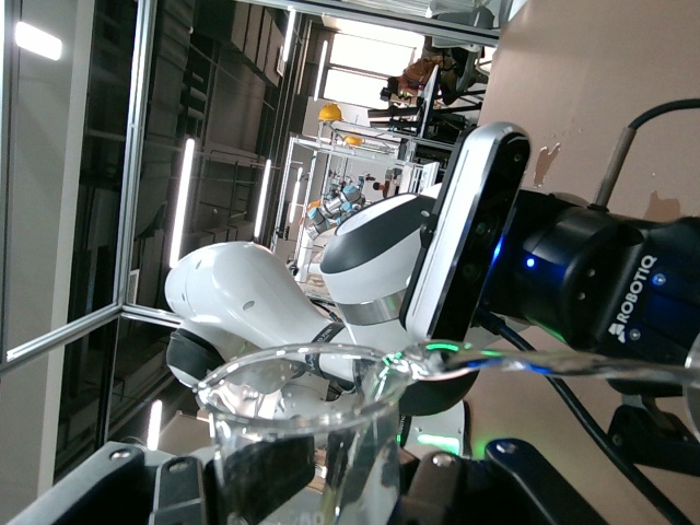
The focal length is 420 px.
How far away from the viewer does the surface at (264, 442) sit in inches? 3.7
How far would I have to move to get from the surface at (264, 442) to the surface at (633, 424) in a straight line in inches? 7.3
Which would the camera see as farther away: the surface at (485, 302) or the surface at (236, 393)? surface at (485, 302)
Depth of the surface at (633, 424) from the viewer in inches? 7.7
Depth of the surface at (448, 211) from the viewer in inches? 9.5
